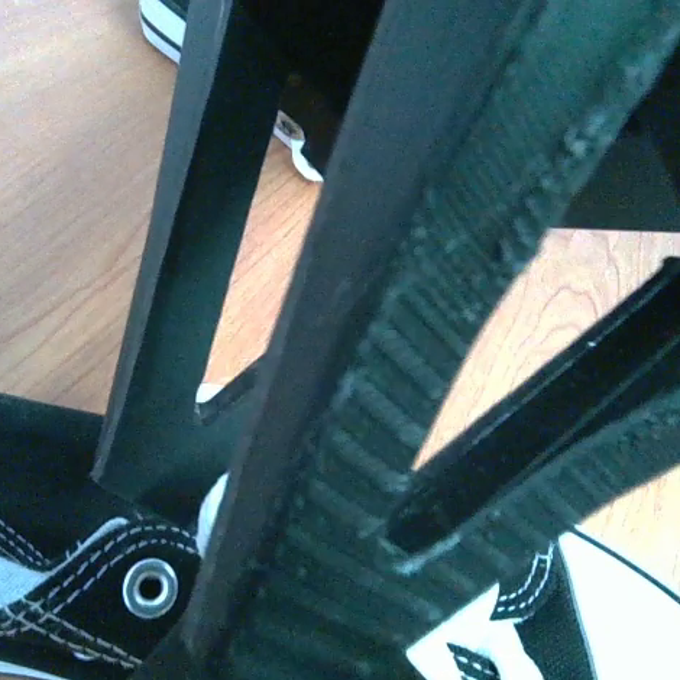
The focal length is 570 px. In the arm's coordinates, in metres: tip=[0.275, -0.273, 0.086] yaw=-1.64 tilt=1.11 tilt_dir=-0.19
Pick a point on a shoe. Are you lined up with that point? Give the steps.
Shoe: pixel (162, 36)
Where the gripper would land, going straight down: (279, 554)
Offset right in the image ≈ -0.053 m
Offset up in the image ≈ 0.300 m
Image right, in the arm's axes = (cos(yaw), sin(yaw)) = (cos(-1.64), sin(-1.64)) = (-0.069, -0.998)
Image up, in the arm's axes = (-sin(yaw), cos(yaw)) = (0.998, -0.069)
Move = offset right × image right + offset up × image up = -0.053 × (-0.069, -0.998) + 0.300 × (0.998, -0.069) = (0.303, 0.032) m
New position = tip + move = (0.275, -0.273) + (0.303, 0.032) = (0.578, -0.241) m
Length of the move = √(0.303² + 0.032²) = 0.305 m
Lined up (within 0.02 m)? 0.305 ≥ 0.02, so no
